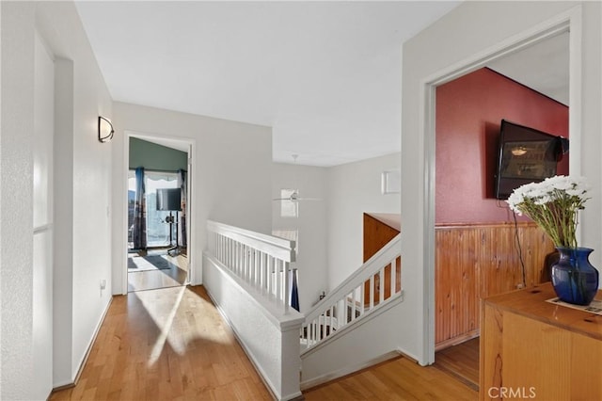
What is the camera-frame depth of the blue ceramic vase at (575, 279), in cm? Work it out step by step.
Edges: (575, 247), (575, 304)
Physical span across the line of sight ≈ 18.2 cm
Span in the image = 304 − 247 = 57 px
Focal length ≈ 290 px
Depth = focal length × physical span ÷ span in the image = 290 × 18.2 ÷ 57 = 92.6 cm
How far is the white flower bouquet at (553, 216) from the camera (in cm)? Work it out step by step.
Edges: (505, 201), (588, 200)
Physical span across the line of sight ≈ 27.6 cm
Span in the image = √((588 − 505)² + (201 − 200)²) = 83 px
Depth = focal length × physical span ÷ span in the image = 290 × 27.6 ÷ 83 = 96.4 cm
